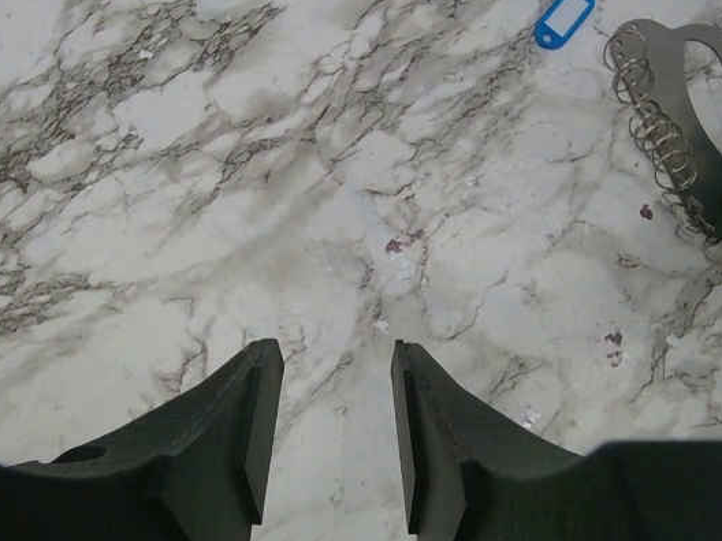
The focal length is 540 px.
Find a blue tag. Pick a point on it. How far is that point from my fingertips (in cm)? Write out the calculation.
Where the fingertips would meet: at (335, 356), depth ≈ 14.9 cm
Blue tag: at (564, 18), depth ≈ 33.5 cm
Forward = object depth − fingertip depth = 33.5 − 14.9 = 18.6 cm
Right of the fingertips ≈ 13.5 cm
Down from the fingertips ≈ -18.9 cm
Straight-line distance = √(forward² + right² + down²) = √(18.6² + 13.5² + (-18.9)²) = 29.8 cm
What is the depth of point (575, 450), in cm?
29.2
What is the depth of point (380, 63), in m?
0.332
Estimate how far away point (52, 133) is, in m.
0.322
